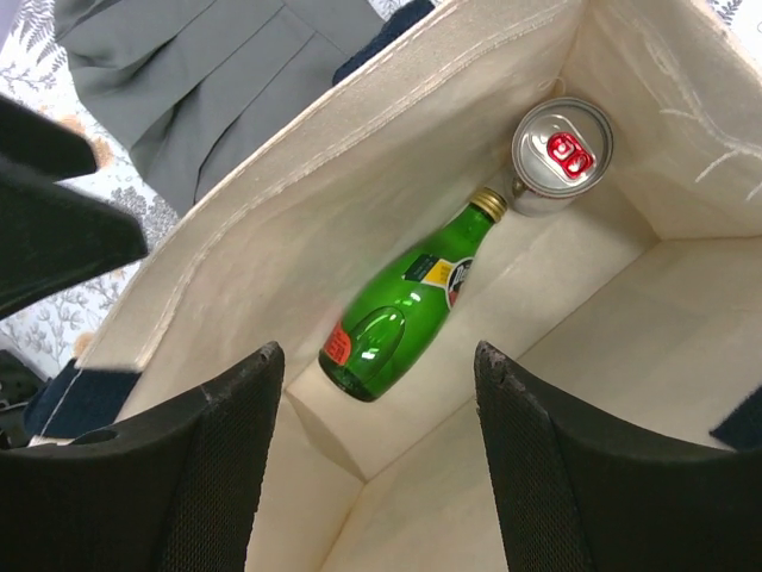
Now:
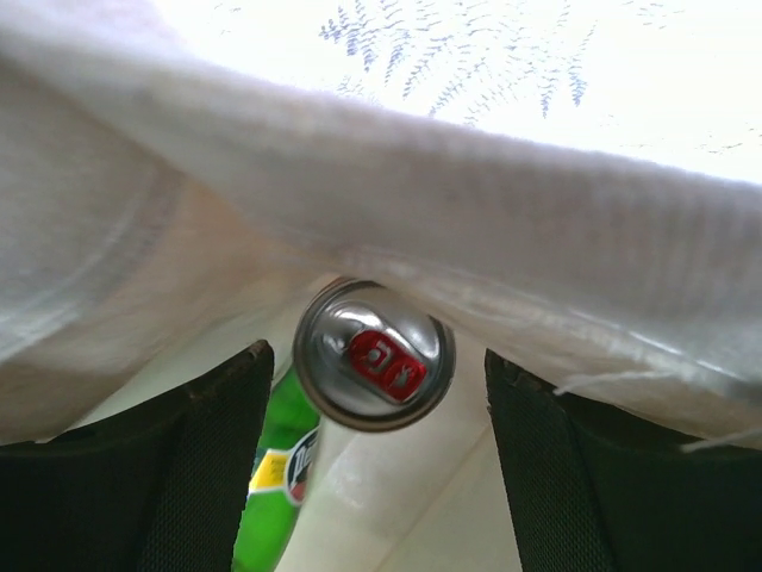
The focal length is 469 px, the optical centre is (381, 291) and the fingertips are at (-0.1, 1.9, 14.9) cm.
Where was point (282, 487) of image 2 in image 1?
[445, 288]
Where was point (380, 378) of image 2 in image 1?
[563, 163]
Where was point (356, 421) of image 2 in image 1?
[543, 191]
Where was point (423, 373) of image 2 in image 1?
[590, 163]
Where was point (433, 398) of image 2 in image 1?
[592, 181]
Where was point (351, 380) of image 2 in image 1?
[544, 161]
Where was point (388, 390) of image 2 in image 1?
[566, 170]
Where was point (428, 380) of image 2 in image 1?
[591, 170]
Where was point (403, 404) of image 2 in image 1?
[573, 182]
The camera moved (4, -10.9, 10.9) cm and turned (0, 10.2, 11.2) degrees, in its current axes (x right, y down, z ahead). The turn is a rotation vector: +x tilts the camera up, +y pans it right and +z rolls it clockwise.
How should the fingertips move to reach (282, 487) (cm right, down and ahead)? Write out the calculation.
In image 1: (445, 288)
Lens distortion: small
Corrected for the turn = (445, 288) rotated by (0, -10.2, -11.2) degrees = (360, 284)
Shift in y = 284 - 487 = -203 px
Pixels from centre = 284 - 291 = -7 px
Depth = (focal length * move down - pixels from centre * move ahead) / shift = (469 * (-10.9) - (-7) * 10.9) / (-203) = (-5112.1 - (-76.3)) / (-203) = -5035.8 / (-203) = 24.8 cm
Right of the camera ~ -5.3 cm
Down from the camera ~ 10.5 cm
From the fingertips = (right, down, depth) - fingertips = (-5.3, 10.5, 24.8) - (-0.1, 1.9, 14.9) = (-5.2, 8.6, 9.9) cm
Between the fingers? no
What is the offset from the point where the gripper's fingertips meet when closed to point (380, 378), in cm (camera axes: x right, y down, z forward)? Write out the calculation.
In image 1: (563, 163)
Lens distortion: small
Corrected for the turn = (563, 163) rotated by (0, -10.2, -11.2) degrees = (446, 145)
Shift in y = 145 - 378 = -233 px
Pixels from centre = 145 - 291 = -146 px
Depth = (focal length * move down - pixels from centre * move ahead) / shift = (469 * (-10.9) - (-146) * 10.9) / (-233) = (-5112.1 - (-1591.4)) / (-233) = -3520.7 / (-233) = 15.1 cm
Right of the camera = (x - centre x) * depth / focal length = (380 - 381) * 15.1 / 469 = 0.0 cm
Down from the camera = (y - centre y) * depth / focal length = (378 - 291) * 15.1 / 469 = 2.8 cm
From the fingertips = (right, down, depth) - fingertips = (0.0, 2.8, 15.1) - (-0.1, 1.9, 14.9) = (0.1, 0.9, 0.2) cm
Between the fingers? yes
